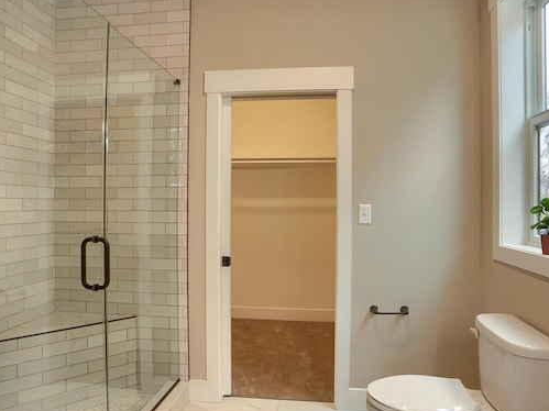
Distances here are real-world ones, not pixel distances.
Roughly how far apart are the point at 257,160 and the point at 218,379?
1.98 metres

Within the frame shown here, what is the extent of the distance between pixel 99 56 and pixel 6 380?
6.21 ft

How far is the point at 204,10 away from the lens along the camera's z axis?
2.02 meters

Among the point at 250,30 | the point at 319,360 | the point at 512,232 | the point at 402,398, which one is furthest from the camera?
the point at 319,360

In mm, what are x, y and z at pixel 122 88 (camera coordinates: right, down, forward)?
(-927, -717, 1979)

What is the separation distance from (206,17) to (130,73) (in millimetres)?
587

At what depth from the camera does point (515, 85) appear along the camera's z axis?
161 cm

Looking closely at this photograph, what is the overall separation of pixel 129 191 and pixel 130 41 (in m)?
0.95

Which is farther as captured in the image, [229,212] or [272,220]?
[272,220]

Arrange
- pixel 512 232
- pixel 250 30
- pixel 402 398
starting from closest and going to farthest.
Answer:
pixel 402 398, pixel 512 232, pixel 250 30

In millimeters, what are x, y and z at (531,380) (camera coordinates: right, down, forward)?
(940, 640, 1171)

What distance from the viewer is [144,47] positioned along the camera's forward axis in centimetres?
207

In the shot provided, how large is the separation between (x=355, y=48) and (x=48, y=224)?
2.24m

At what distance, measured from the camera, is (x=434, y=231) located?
73.9 inches

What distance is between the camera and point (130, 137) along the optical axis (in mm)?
2012

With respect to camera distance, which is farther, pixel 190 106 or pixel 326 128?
pixel 326 128

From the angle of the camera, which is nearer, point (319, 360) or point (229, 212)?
point (229, 212)

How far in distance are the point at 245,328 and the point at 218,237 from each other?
1.60 meters

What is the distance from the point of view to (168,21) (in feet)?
6.68

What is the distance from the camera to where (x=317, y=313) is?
336cm

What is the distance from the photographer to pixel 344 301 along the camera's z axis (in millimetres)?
1912

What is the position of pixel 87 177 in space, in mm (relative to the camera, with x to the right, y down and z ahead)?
(-1195, -180, 2078)

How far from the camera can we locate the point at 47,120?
83.3 inches
